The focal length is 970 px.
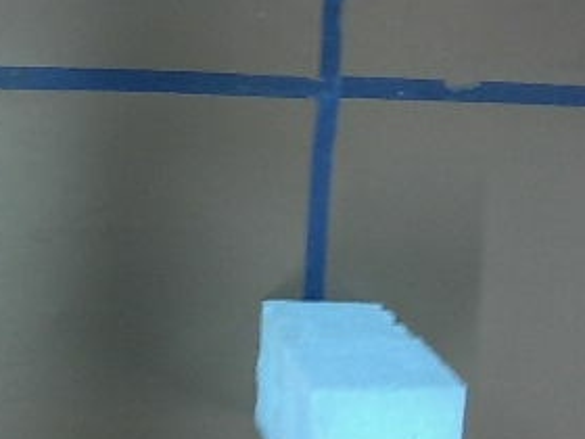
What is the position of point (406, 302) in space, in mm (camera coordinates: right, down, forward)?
(55, 40, 478)

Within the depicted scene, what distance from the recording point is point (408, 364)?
386mm

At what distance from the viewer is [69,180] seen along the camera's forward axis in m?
0.432

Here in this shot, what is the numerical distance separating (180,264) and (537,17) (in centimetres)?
19.9

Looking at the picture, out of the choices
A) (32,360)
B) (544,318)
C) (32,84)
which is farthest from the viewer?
(544,318)

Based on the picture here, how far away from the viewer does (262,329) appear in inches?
18.07

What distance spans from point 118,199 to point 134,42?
7.1 cm

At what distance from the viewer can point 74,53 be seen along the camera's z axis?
42.1 centimetres

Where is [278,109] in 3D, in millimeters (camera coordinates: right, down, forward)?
(-6, -50, 445)

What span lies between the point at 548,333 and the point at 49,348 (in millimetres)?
245

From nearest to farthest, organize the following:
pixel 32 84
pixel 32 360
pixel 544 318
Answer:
1. pixel 32 84
2. pixel 32 360
3. pixel 544 318

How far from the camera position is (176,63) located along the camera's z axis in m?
0.431

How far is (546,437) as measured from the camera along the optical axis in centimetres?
50.8

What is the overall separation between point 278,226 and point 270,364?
0.215 ft

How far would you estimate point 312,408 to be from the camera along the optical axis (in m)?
0.354

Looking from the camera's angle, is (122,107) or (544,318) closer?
(122,107)

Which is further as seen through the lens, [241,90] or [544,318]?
[544,318]

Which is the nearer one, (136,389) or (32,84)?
(32,84)

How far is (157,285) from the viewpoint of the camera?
45.1 centimetres

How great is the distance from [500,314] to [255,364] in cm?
12.3

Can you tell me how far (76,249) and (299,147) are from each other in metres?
0.114

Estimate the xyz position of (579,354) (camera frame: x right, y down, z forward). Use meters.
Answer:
(0.143, 0.068, 0.501)

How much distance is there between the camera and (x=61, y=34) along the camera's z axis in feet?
1.371
